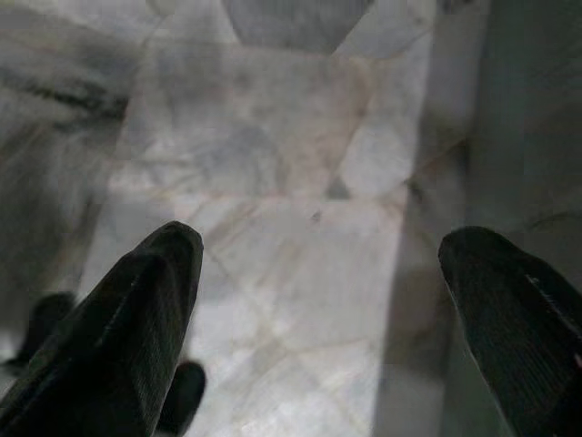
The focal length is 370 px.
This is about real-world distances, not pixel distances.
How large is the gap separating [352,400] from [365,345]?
0.323 feet

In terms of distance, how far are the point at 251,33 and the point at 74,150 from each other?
0.424m

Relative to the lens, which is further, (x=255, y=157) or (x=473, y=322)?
(x=255, y=157)

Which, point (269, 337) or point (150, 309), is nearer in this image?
point (150, 309)

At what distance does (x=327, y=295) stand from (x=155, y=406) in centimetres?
64.9

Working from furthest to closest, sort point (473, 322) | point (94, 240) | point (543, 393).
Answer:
point (94, 240) → point (473, 322) → point (543, 393)

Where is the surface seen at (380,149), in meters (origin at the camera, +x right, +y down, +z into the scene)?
(0.187, -0.143, 0.787)

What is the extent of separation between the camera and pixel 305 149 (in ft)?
2.465

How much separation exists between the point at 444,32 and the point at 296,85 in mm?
398

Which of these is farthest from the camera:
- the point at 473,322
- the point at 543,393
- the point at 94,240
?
the point at 94,240

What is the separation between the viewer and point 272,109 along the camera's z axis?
75.6cm

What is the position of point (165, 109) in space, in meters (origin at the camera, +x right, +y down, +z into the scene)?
(-0.247, -0.210, 0.722)

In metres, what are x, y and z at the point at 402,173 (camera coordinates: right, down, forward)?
(0.233, -0.093, 0.787)

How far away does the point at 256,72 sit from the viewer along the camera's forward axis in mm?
766

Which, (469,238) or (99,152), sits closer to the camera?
(469,238)

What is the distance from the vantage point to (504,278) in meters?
0.074

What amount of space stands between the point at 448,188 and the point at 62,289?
776 mm

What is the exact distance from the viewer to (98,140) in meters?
0.692

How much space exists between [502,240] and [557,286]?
2.1 cm

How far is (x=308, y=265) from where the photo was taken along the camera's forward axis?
2.330 ft

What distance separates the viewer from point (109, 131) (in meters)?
0.698

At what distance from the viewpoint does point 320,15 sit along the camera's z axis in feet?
2.696

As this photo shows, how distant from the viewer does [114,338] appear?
58mm
